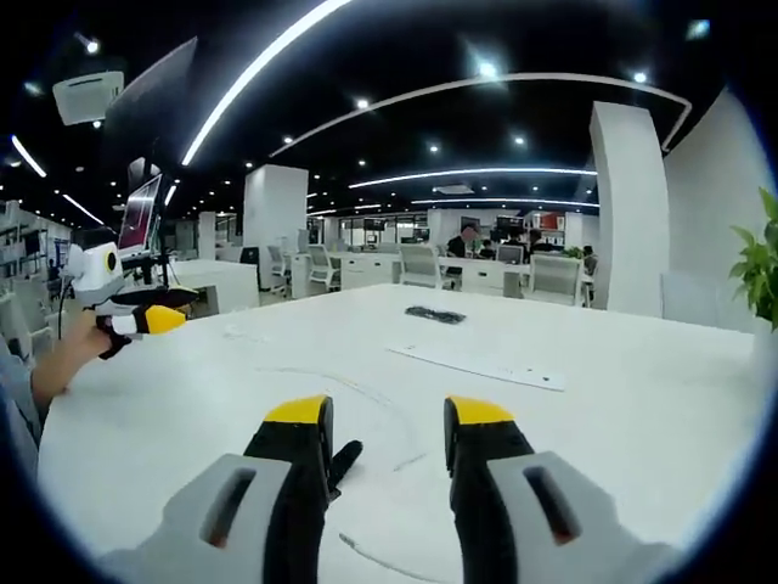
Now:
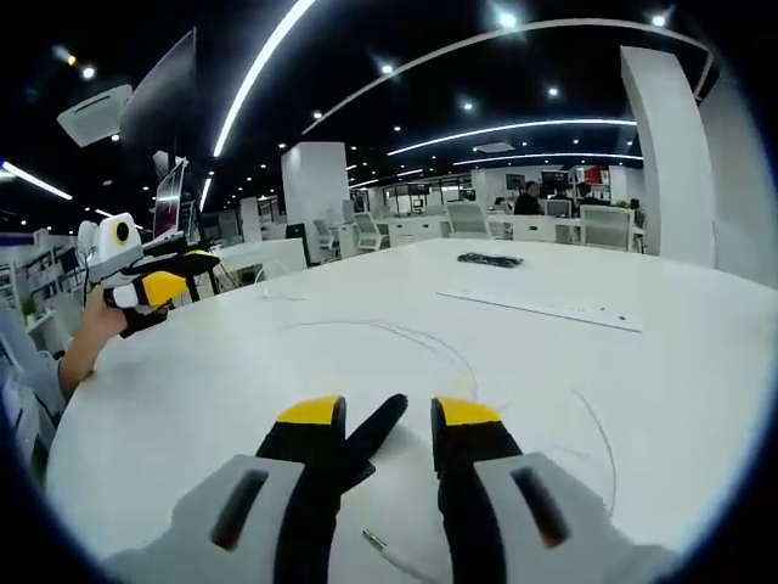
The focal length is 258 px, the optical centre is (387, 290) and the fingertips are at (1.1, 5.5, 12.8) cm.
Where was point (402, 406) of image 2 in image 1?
[358, 450]
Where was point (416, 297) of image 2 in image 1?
[366, 351]
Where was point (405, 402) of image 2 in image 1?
[360, 446]
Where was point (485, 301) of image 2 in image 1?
[428, 360]
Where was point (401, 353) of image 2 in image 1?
[355, 406]
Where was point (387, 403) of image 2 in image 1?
[346, 446]
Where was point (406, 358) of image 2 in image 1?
[359, 411]
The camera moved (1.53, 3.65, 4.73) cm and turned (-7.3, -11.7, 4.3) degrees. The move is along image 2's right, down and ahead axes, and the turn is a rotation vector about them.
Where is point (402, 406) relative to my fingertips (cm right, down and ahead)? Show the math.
In image 1: (358, 450)
Lens distortion: too large to triangulate
Estimated depth ~ 14.8 cm
Right of the camera ~ 1.0 cm
Down from the camera ~ 7.2 cm
Offset = (right, down, depth) - fingertips = (1.0, 7.2, 14.8) - (1.1, 5.5, 12.8) = (-0.1, 1.7, 2.0) cm
Would closing now pinch that exact spot? no
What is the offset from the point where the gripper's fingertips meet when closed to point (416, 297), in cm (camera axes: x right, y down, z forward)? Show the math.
In image 1: (366, 351)
Lens distortion: too large to triangulate
Estimated depth ~ 37.1 cm
Right of the camera = (x - centre x) * depth / focal length = (416 - 387) * 37.1 / 258 = 4.2 cm
Down from the camera = (y - centre y) * depth / focal length = (297 - 290) * 37.1 / 258 = 1.0 cm
Offset = (right, down, depth) - fingertips = (4.2, 1.0, 37.1) - (1.1, 5.5, 12.8) = (3.1, -4.5, 24.3) cm
Would closing now pinch that exact spot? no
